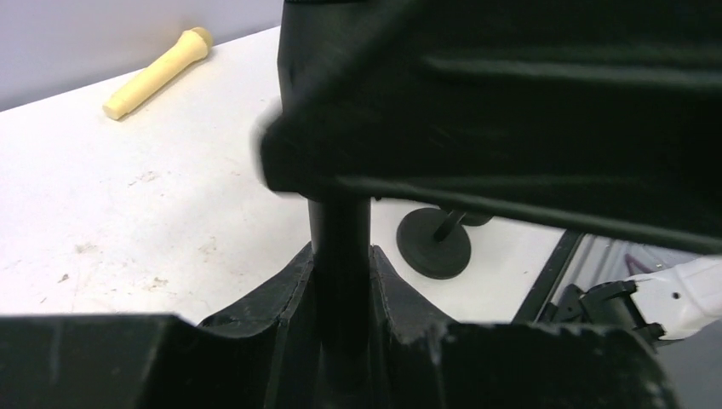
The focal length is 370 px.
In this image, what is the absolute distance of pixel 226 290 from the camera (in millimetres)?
443

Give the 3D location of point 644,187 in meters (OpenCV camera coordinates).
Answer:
(0.044, -0.003, 0.057)

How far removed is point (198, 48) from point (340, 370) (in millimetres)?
659

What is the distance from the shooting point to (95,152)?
504mm

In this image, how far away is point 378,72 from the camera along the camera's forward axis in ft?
0.200

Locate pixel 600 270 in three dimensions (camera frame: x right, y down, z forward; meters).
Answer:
(0.405, 0.103, 0.612)

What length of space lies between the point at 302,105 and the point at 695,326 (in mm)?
466

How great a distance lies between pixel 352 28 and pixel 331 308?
80 mm

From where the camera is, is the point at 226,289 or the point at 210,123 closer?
the point at 226,289

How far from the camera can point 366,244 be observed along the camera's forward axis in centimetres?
10.5

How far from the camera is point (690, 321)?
35.7 cm

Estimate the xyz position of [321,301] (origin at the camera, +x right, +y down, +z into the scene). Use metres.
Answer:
(-0.012, 0.028, 0.113)

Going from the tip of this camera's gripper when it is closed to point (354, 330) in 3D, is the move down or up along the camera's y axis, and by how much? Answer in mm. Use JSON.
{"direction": "down", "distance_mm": 22}

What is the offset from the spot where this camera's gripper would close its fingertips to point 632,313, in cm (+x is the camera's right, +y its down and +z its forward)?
(29.7, 9.4, 24.0)

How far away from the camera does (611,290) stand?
0.405m

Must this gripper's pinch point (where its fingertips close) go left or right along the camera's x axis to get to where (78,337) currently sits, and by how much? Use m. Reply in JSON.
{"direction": "left", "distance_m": 0.020}

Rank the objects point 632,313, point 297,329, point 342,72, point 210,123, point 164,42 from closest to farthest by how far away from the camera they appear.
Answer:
point 342,72
point 297,329
point 632,313
point 210,123
point 164,42

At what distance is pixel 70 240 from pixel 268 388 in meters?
0.484

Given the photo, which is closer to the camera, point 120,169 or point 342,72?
point 342,72

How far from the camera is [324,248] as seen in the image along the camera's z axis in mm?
101

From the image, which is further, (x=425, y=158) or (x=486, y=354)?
(x=425, y=158)

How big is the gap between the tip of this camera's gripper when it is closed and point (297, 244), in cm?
36.1

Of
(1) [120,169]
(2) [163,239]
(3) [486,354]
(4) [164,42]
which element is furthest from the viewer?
(4) [164,42]

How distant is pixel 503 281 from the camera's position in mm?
548

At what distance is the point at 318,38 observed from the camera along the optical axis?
0.066 m

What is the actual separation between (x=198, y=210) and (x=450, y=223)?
13.67 inches

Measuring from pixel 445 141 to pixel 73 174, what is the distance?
0.570 metres
